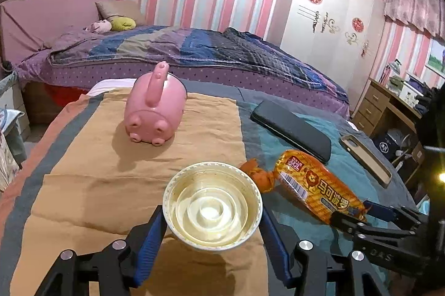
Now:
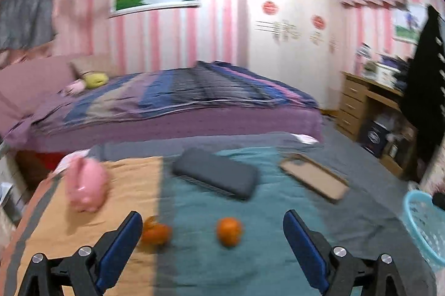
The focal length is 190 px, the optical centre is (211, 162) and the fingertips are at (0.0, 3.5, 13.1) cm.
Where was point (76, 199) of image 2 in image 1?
[146, 120]
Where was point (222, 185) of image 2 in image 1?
[306, 145]
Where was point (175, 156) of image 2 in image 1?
[250, 103]
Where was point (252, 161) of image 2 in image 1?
[321, 130]
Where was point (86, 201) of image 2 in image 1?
[161, 126]
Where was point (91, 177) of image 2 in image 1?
[171, 96]
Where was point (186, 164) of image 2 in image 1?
[268, 114]
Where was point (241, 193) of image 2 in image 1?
[323, 157]
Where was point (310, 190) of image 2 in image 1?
[366, 170]
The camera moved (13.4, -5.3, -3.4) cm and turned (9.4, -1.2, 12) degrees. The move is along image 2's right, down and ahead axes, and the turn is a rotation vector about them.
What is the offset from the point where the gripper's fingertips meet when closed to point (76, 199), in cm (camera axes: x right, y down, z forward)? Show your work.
Match in image 1: (146, 120)
Lens distortion: too large to triangulate
Estimated depth ~ 22.9 cm
Right of the camera ~ -20.5 cm
Down from the camera ~ 5.6 cm
Offset = (right, down, depth) - fingertips = (-20.5, 5.6, 22.9) - (0.0, 3.5, 13.1) = (-20.5, 2.1, 9.8) cm
Between the fingers? no
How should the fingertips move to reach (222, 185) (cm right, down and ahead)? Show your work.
Match in image 1: (306, 145)
Lens distortion: too large to triangulate
Estimated depth ~ 30.9 cm
Right of the camera = (x - centre x) * depth / focal length = (222 - 211) * 30.9 / 190 = 1.8 cm
Down from the camera = (y - centre y) * depth / focal length = (185 - 162) * 30.9 / 190 = 3.7 cm
Offset = (right, down, depth) - fingertips = (1.8, 3.7, 30.9) - (0.0, 3.5, 13.1) = (1.8, 0.2, 17.8) cm
Between the fingers? no
